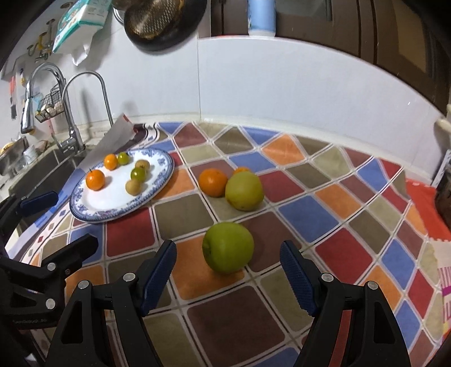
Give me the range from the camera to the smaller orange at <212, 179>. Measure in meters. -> 0.232 m
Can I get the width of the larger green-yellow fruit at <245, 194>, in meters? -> 0.048 m
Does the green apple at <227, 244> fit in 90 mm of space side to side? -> Yes
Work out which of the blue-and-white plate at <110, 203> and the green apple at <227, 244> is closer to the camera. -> The green apple
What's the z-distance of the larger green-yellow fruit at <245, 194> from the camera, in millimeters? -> 204 mm
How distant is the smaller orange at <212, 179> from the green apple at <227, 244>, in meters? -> 0.110 m
